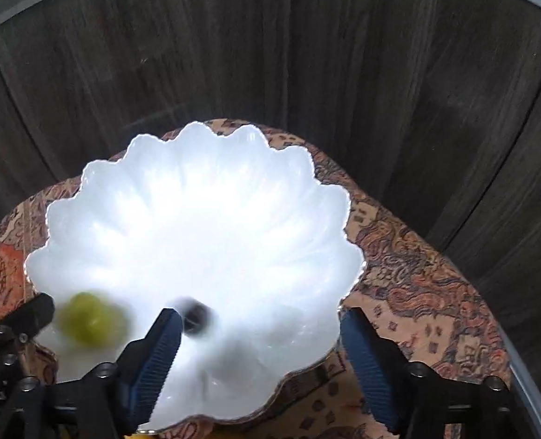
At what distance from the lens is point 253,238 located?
0.893 feet

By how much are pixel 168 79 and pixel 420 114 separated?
1.155 ft

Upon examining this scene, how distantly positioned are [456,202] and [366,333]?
10.13 inches

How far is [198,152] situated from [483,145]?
0.294m

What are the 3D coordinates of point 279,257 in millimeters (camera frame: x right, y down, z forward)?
(8, 34, 256)

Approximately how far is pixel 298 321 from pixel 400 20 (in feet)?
1.023

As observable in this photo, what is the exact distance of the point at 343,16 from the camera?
0.293 metres

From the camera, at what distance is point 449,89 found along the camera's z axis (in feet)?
0.730

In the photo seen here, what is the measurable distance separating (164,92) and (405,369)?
45.5 centimetres

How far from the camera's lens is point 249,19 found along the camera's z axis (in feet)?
1.218

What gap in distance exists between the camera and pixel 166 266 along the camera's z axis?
257 mm

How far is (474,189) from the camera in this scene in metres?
0.244

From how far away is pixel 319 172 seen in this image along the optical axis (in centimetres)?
34.0

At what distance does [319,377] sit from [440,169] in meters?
0.248

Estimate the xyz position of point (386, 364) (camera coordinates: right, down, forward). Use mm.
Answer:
(37, 45, 76)

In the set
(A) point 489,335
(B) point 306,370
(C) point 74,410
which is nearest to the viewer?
(C) point 74,410

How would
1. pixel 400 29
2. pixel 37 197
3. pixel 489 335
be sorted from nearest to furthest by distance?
pixel 489 335 → pixel 400 29 → pixel 37 197

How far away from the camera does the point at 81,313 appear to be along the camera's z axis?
0.651 feet

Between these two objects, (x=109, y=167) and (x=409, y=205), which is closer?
(x=109, y=167)

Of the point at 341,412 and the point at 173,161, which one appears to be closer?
the point at 341,412

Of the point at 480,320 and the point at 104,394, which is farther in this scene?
the point at 480,320

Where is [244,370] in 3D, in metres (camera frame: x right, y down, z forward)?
(-0.018, 0.109, 0.187)

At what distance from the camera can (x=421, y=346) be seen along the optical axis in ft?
0.683
